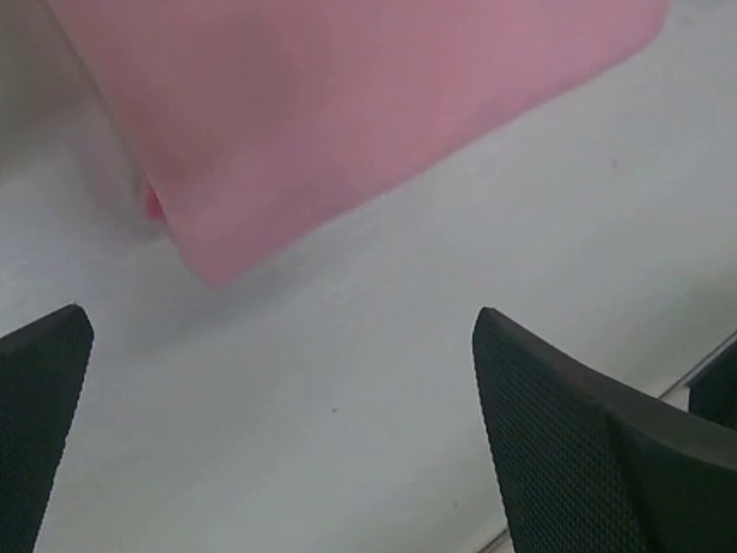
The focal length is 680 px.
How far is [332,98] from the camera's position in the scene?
0.219 meters

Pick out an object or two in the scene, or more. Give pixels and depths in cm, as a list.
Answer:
- folded light pink cotton t-shirt [339,14]: 20.8 cm

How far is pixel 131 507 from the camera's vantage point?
0.235 metres

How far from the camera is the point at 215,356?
232 mm

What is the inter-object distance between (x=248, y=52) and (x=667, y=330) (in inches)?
13.06

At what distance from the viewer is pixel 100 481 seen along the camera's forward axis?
0.732ft

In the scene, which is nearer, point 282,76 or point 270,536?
point 282,76

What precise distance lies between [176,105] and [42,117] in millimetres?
37

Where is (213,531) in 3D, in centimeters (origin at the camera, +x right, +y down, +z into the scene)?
(-6.1, 10.0, 26.5)

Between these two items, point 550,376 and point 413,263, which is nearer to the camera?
point 550,376

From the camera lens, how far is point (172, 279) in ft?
0.687

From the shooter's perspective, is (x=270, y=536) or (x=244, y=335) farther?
(x=270, y=536)

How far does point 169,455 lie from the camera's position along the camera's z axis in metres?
0.237

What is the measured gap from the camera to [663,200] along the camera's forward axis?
0.366 metres

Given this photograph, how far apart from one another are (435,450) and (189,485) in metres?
0.129

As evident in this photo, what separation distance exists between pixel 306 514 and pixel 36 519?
0.188 m

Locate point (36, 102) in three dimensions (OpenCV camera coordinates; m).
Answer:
(-0.086, -0.045, 0.165)

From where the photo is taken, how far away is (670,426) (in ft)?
0.288
